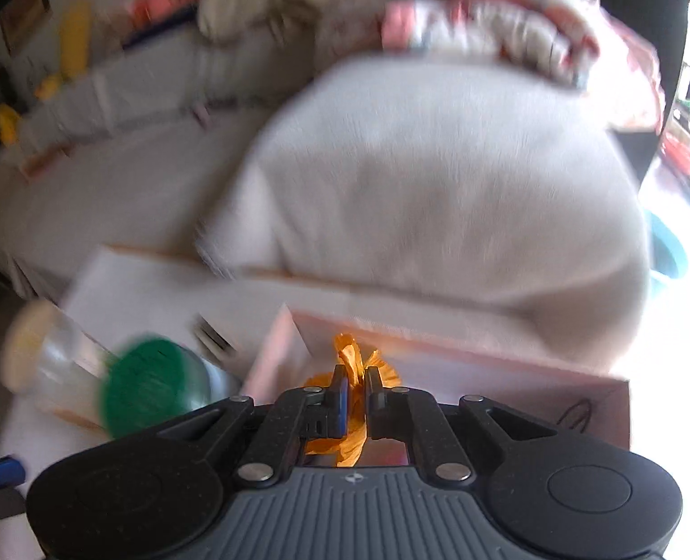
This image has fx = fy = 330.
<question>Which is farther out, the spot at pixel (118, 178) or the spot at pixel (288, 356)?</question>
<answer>The spot at pixel (118, 178)</answer>
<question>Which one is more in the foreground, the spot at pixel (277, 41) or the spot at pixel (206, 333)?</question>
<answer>The spot at pixel (206, 333)</answer>
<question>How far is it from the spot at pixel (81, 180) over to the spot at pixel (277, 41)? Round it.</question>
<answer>Around 65 centimetres</answer>
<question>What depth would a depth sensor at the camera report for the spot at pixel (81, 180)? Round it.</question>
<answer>Around 70 centimetres</answer>
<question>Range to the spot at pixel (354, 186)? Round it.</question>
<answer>Around 19 centimetres</answer>
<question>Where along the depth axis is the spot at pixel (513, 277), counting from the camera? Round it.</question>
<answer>Around 18 centimetres</answer>
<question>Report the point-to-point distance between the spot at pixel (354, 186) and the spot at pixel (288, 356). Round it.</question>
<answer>Around 10 centimetres</answer>
